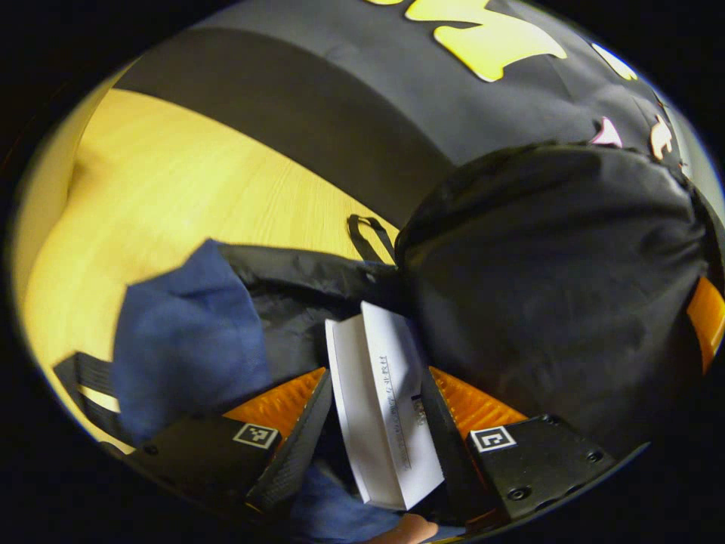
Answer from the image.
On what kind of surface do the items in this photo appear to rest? The items appear to rest on a light, wood-grain surface.
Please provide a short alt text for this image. A gripper with orange-backed fingers is positioned around a folded white paper item beside black and dark blue fabric.
Give the depth of the white book at (383,408) relative to the camera. (in meters) Roughly 0.107 metres
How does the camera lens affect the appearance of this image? The wide-angle lens produces a curved, distorted view with dark corners.
